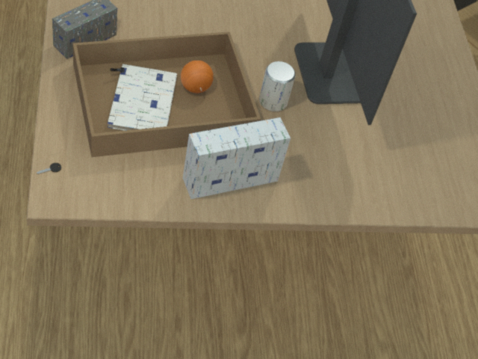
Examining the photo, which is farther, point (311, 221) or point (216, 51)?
point (216, 51)

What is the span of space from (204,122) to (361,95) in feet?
1.269

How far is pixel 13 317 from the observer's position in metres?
2.487

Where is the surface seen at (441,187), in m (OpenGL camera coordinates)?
(0.494, -0.019, -2.015)

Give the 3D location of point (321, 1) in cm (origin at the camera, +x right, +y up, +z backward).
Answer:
(23.7, 51.1, -237.4)

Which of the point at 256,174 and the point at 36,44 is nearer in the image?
the point at 256,174

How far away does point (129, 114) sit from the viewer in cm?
198.8

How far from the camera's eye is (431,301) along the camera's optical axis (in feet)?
8.979

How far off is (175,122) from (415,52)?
2.422 ft

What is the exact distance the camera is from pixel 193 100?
2.064 meters

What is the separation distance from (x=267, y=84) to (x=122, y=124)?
36.7cm

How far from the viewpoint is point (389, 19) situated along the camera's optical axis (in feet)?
5.890

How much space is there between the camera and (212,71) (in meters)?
2.059

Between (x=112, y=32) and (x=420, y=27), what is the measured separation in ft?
2.885

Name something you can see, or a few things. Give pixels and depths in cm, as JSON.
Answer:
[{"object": "book", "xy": [142, 99], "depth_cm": 202.3}, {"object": "monitor", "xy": [364, 49], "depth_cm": 194.5}]

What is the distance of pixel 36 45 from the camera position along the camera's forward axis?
3182mm

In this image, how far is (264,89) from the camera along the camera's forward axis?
6.717 ft
